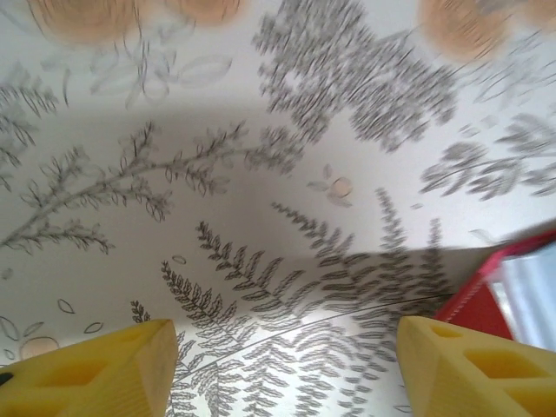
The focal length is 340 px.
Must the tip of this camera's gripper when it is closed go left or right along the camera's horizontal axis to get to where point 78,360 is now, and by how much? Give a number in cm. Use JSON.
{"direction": "left", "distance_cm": 4.4}

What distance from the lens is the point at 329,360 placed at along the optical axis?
137 millimetres

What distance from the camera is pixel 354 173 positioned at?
13.5cm

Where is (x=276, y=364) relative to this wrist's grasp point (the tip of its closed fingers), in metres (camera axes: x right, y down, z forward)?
(-0.003, 0.027, 0.040)

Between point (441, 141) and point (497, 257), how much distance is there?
56 millimetres

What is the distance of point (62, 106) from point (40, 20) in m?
0.03

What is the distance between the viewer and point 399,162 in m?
0.14

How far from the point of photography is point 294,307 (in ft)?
0.44

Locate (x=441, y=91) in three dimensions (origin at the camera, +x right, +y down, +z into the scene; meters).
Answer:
(0.067, -0.049, 0.140)

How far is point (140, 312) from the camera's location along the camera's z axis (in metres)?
0.12

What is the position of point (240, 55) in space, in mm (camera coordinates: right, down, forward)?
(-15, -58, 126)

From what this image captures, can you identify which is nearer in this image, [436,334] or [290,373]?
[436,334]

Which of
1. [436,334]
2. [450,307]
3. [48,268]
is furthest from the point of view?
[450,307]

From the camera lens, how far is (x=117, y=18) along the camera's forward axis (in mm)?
119

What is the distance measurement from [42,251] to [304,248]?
0.311ft

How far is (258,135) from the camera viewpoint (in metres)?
0.13

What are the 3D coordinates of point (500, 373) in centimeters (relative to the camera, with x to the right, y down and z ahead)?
(4.7, 3.5, 7.2)

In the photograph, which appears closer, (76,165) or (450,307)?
(76,165)

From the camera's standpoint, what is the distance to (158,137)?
0.12 meters

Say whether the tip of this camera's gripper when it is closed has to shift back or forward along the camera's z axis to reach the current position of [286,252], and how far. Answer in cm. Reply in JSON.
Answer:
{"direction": "forward", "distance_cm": 3.8}

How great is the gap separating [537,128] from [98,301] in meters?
0.19

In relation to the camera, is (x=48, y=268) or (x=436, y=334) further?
(x=48, y=268)

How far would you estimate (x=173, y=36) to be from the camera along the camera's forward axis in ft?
0.40

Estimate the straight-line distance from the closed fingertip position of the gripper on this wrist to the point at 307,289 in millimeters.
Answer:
41

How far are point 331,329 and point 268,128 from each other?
8.4cm

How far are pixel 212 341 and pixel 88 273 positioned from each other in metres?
0.05

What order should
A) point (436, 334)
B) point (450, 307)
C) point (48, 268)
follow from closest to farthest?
point (436, 334) < point (48, 268) < point (450, 307)
